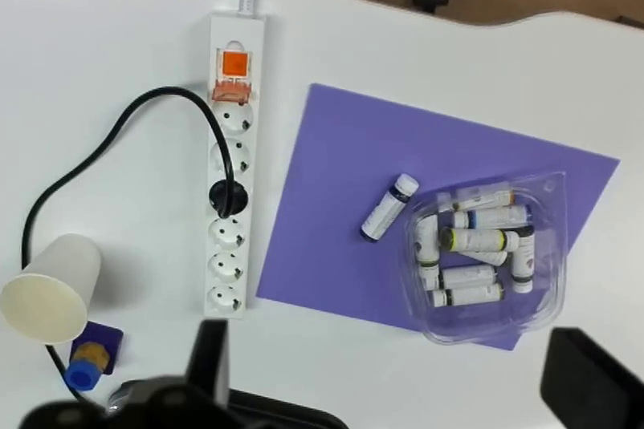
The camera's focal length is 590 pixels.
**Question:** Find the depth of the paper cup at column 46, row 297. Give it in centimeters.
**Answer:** about 56.8cm

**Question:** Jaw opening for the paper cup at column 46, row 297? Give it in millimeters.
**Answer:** about 79mm

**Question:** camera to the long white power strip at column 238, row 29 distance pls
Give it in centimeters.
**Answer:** about 50.9cm

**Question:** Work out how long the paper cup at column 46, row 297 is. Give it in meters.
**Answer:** about 0.118m

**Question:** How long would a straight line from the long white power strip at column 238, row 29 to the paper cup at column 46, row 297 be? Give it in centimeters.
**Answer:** about 30.7cm

